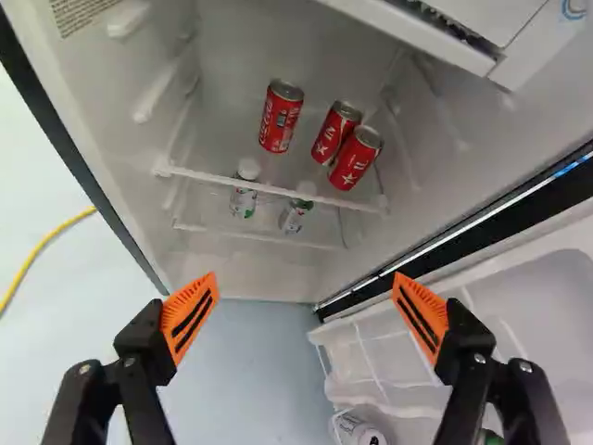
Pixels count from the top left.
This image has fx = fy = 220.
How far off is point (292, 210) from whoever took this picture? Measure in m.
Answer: 0.462 m
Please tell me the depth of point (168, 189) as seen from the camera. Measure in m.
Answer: 0.383 m
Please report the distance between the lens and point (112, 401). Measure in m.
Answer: 0.103 m
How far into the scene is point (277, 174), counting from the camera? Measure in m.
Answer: 0.466 m
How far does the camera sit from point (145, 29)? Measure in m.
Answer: 0.224 m
